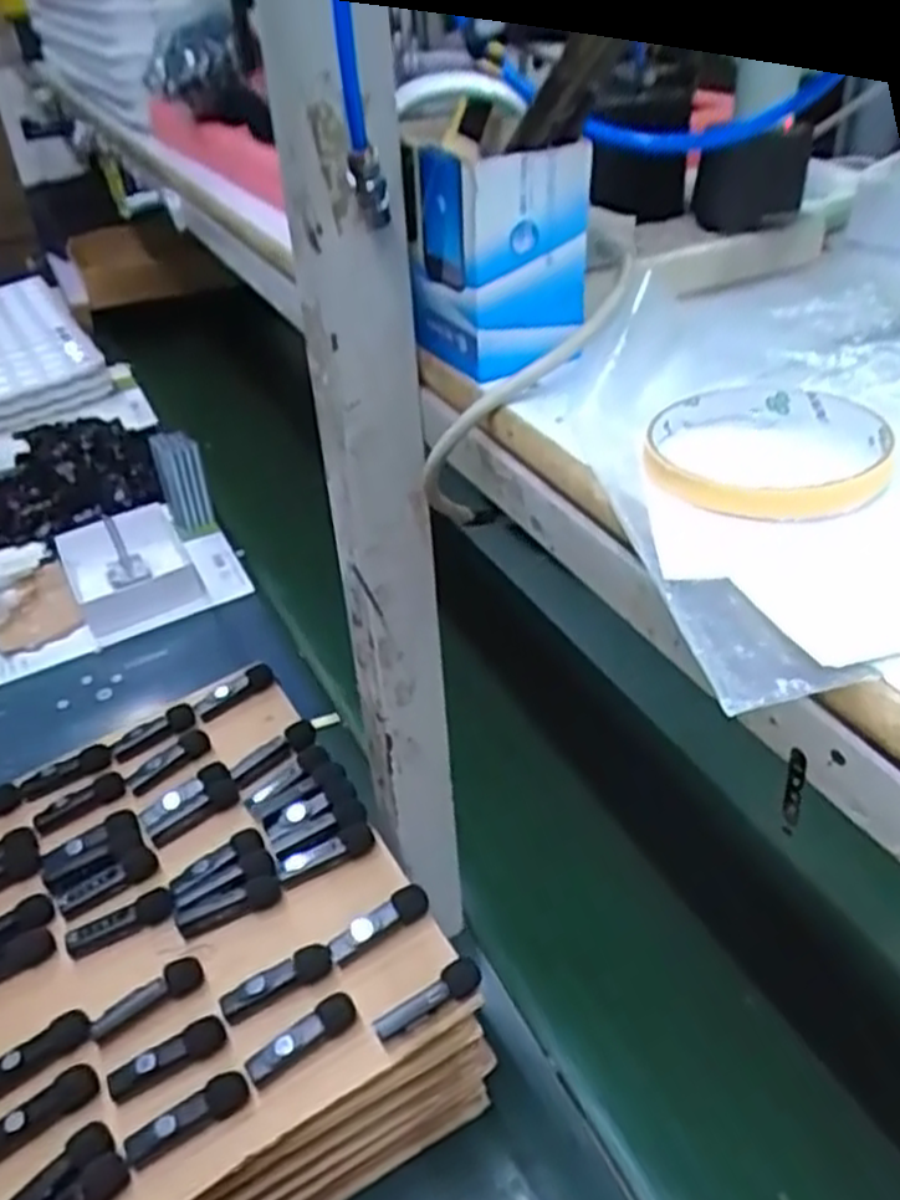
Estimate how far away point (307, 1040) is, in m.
0.509
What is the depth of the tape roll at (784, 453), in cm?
32.3
